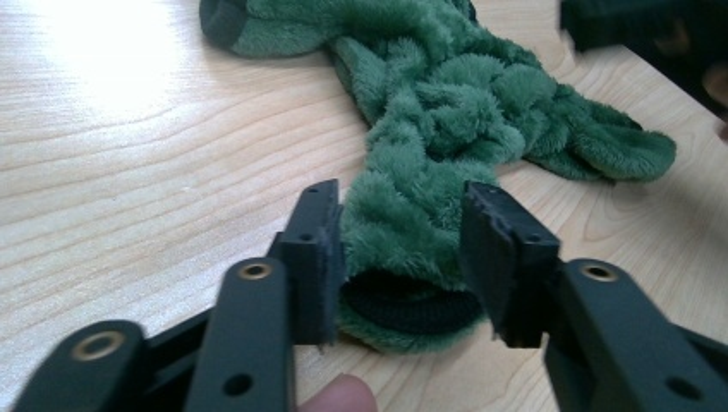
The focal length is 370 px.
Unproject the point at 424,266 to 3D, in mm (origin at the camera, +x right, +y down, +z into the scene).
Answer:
(17, 17, 102)

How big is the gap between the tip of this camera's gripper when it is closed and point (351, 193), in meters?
0.01

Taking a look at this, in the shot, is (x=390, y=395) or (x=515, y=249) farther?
(x=390, y=395)

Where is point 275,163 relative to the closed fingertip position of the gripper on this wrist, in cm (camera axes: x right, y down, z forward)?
(-4.2, -1.7, 2.4)

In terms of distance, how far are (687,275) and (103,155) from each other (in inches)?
10.47

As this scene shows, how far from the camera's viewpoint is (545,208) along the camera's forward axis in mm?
181

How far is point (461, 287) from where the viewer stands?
107 mm

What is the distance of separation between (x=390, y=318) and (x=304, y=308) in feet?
0.14

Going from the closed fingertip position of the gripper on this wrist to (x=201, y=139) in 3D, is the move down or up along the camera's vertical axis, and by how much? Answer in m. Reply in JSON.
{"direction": "up", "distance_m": 0.025}

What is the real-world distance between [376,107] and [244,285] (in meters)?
0.12

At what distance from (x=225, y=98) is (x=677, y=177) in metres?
0.30

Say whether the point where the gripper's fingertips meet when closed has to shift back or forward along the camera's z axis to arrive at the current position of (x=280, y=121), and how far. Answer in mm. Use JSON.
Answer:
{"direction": "forward", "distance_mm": 37}

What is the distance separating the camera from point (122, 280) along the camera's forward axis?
0.310ft

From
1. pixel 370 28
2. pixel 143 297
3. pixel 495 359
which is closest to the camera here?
pixel 143 297

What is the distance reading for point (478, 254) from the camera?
3.51 inches

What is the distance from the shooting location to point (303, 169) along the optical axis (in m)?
0.14

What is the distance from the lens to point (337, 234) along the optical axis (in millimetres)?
89

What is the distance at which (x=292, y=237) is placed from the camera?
0.235 feet

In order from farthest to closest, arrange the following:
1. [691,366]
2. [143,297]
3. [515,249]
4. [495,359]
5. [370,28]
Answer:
[370,28] → [495,359] → [143,297] → [515,249] → [691,366]

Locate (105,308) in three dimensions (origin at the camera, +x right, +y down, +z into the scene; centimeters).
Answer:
(-6.3, 2.5, 9.0)

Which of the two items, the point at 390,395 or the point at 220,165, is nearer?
the point at 390,395

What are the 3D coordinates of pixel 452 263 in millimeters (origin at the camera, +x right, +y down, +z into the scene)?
(25, 16, 105)

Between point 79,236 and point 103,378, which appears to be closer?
point 103,378

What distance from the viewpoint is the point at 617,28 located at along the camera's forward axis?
167mm

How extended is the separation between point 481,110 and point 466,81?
0.02m

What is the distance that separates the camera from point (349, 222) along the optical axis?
10.4 centimetres

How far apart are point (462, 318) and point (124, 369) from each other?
0.301 feet
